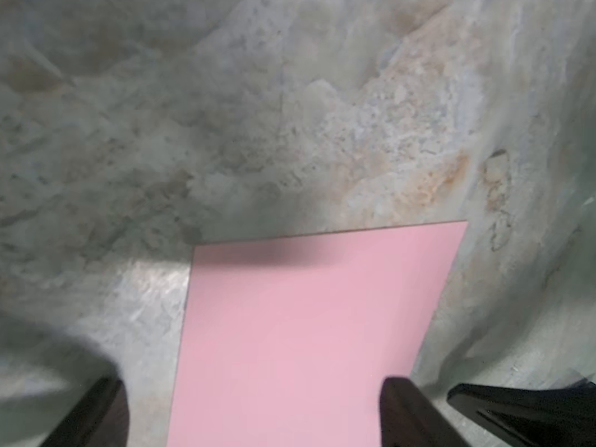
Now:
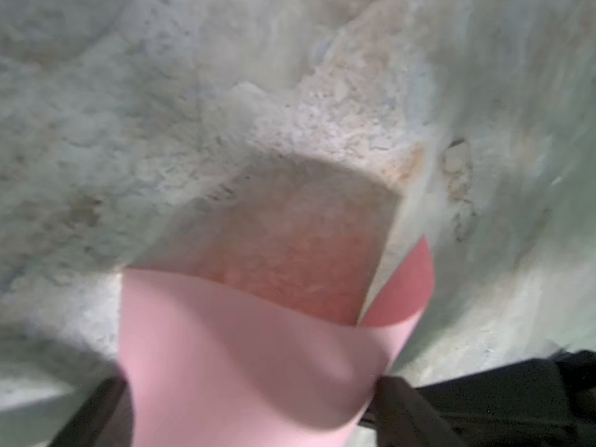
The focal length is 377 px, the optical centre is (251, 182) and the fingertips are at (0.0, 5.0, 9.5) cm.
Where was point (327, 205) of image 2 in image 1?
[378, 201]
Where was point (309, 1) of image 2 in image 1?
[381, 11]
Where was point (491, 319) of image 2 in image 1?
[518, 336]
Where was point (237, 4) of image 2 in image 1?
[322, 9]
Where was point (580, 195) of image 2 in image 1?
out of view
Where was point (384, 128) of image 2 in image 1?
[435, 132]
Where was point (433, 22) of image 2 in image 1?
[485, 37]
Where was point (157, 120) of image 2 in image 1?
[247, 108]
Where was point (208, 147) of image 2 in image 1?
[284, 136]
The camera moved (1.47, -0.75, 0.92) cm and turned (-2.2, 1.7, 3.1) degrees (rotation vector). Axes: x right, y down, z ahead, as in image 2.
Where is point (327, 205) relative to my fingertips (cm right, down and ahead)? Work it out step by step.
Match in image 1: (378, 201)
Lens distortion: small
With the camera's turn undone = (378, 201) rotated by (2.2, -1.7, -3.1) degrees = (366, 180)
Disparity in x = 366 - 327 = 39 px
Pixels from centre = 366 - 251 = 115 px
Depth = (focal length * move right - pixels from centre * move ahead) / disparity = (377 * 1.47 - 115 * 0.92) / 39 = (554.19 - 105.8) / 39 = 448.39 / 39 = 11.5 cm
Right of the camera = (x - centre x) * depth / focal length = (327 - 251) * 11.5 / 377 = 2.3 cm
Down from the camera = (y - centre y) * depth / focal length = (205 - 182) * 11.5 / 377 = 0.7 cm
Offset = (right, down, depth) - fingertips = (2.3, 0.7, 11.5) - (0.0, 5.0, 9.5) = (2.3, -4.3, 2.0) cm
Between the fingers? no
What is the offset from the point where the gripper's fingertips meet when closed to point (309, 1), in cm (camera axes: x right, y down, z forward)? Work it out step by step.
Match in image 1: (381, 11)
Lens distortion: small
With the camera's turn undone = (381, 11) rotated by (2.2, -1.7, -3.1) degrees = (361, -12)
Disparity in x = 361 - 309 = 52 px
Pixels from centre = 361 - 251 = 110 px
Depth = (focal length * move right - pixels from centre * move ahead) / disparity = (377 * 1.47 - 110 * 0.92) / 52 = (554.19 - 101.2) / 52 = 452.99 / 52 = 8.7 cm
Right of the camera ≈ 1.3 cm
Down from the camera ≈ -3.9 cm
Offset = (right, down, depth) - fingertips = (1.3, -3.9, 8.7) - (0.0, 5.0, 9.5) = (1.3, -8.9, -0.8) cm
Between the fingers? no
